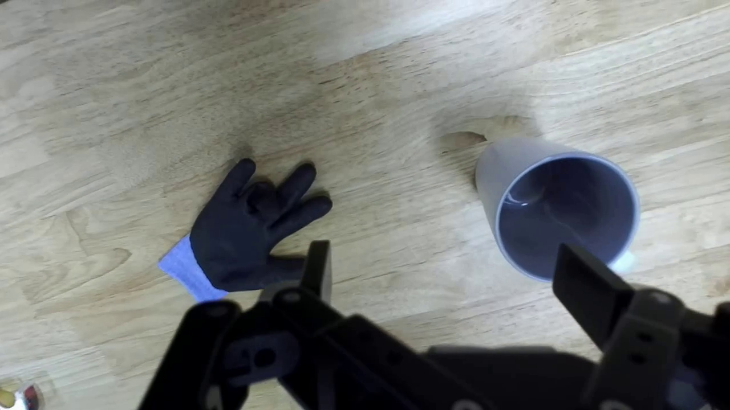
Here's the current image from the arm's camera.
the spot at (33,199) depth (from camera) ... 42.7 cm
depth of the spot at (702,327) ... 11.1 cm
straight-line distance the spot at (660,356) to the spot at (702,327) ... 3.8 cm
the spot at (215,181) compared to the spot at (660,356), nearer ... the spot at (660,356)
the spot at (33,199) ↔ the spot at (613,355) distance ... 52.0 cm
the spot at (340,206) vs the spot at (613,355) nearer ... the spot at (613,355)
